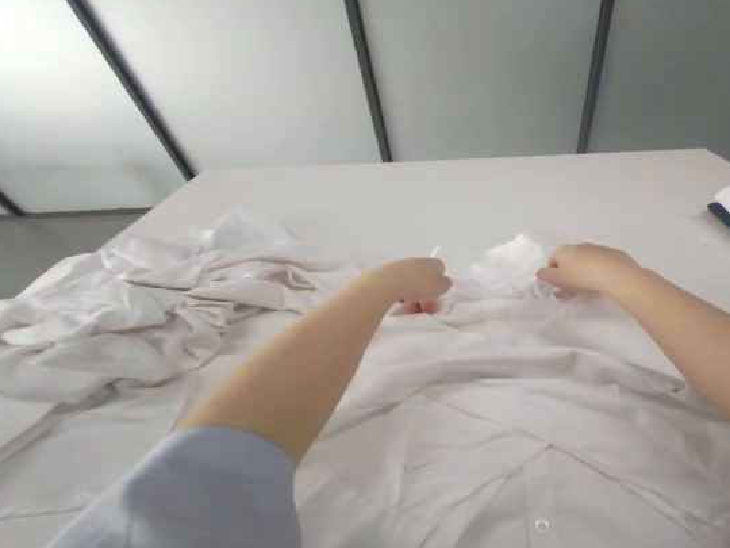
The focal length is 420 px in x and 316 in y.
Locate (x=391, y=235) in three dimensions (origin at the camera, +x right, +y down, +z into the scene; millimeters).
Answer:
(46, -84, 699)

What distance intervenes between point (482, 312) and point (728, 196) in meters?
0.51

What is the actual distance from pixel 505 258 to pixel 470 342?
0.18 meters

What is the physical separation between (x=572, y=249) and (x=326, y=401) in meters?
0.31

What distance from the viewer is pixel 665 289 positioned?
0.32 meters

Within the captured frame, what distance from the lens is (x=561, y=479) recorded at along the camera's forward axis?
0.31 m

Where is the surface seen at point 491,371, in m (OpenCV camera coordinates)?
(0.122, 0.125, 0.396)

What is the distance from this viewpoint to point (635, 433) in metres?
0.32

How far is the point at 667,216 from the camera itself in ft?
2.01

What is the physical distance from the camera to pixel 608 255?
39.6 centimetres

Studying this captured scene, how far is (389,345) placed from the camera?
47.5 centimetres

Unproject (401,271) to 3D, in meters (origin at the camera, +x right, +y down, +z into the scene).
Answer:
(0.037, -0.003, 0.416)

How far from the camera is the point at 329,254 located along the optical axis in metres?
0.66

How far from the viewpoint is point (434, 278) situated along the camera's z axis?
446 mm

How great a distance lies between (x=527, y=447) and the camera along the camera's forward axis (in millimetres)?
338
